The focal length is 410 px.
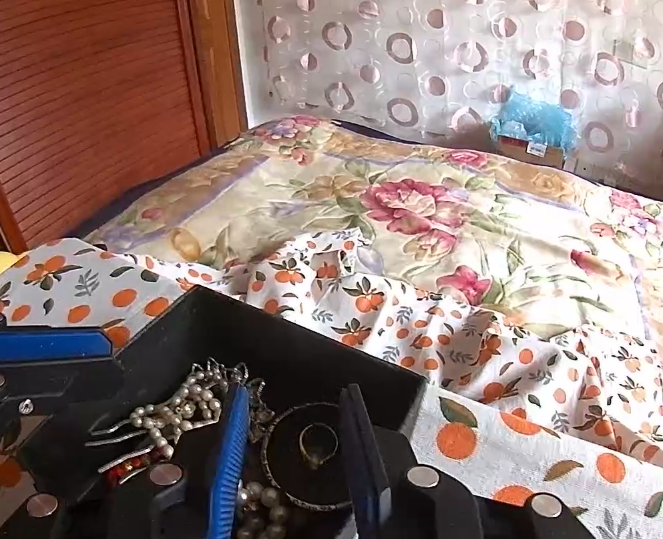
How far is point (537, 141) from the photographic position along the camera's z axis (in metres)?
1.524

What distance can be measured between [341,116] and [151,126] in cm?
119.9

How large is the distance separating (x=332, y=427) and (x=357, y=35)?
195.6 cm

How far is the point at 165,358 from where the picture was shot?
19.7 cm

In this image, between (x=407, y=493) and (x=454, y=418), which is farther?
(x=454, y=418)

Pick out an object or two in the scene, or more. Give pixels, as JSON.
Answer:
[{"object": "gold ring", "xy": [320, 442]}]

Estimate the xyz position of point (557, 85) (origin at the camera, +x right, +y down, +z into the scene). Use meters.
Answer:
(1.013, -0.819, 1.492)

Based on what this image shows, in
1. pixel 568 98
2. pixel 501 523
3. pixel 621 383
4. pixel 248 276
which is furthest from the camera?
pixel 568 98

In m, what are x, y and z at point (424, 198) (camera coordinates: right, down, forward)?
(0.231, -0.176, 0.994)

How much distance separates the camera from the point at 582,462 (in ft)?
0.560

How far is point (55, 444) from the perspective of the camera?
13.9 centimetres

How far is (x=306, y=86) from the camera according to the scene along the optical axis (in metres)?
1.997

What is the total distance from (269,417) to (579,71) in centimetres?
189.9

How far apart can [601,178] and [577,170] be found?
12.6 centimetres

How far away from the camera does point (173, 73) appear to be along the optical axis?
3.420 feet

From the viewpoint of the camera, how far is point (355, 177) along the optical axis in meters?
1.100

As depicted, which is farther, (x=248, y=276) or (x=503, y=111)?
(x=503, y=111)

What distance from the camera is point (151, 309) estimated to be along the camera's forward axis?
27.6 centimetres
